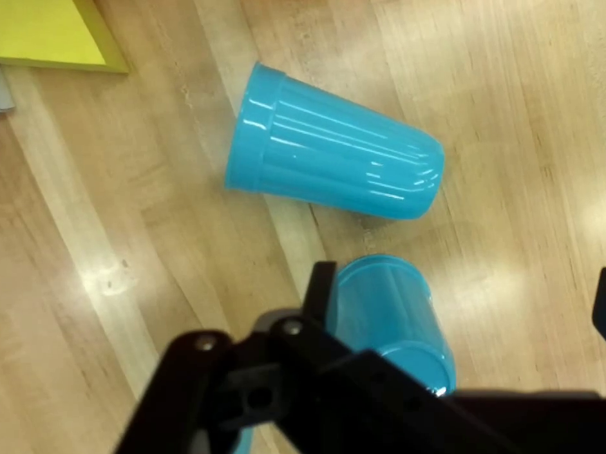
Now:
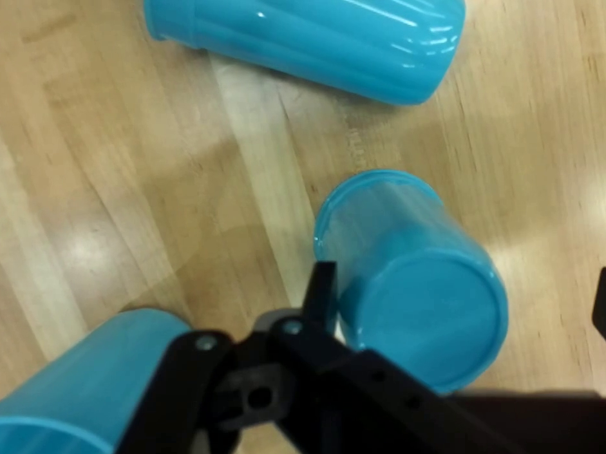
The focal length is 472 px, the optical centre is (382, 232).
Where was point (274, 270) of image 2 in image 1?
hidden
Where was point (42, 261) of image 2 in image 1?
[138, 337]
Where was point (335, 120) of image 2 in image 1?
[352, 224]
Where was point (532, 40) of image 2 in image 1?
[500, 157]
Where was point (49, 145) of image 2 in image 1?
[145, 253]
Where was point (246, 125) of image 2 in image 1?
[287, 232]
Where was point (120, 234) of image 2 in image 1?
[195, 315]
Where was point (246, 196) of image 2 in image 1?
[287, 283]
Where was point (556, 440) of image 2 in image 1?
on the gripper
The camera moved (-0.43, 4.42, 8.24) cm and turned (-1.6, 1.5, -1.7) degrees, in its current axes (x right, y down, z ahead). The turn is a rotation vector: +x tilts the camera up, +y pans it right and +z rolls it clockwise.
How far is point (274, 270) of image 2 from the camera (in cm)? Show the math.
In image 1: hidden, so can't triangulate
Depth ≈ 26.0 cm
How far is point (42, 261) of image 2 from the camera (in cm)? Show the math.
In image 1: (138, 337)
Lens distortion: small
Corrected for the turn = (138, 337) rotated by (1.6, -1.5, 1.7) degrees = (121, 317)
Parallax in x = 121 - 42 = 79 px
Pixels from centre = 121 - 382 = -261 px
Depth = (focal length × move right - pixels from centre × move ahead) / parallax = (472 × (-0.43) - (-261) × 8.24) / 79 = (-202.96 - (-2150.64)) / 79 = 1947.68 / 79 = 24.7 cm
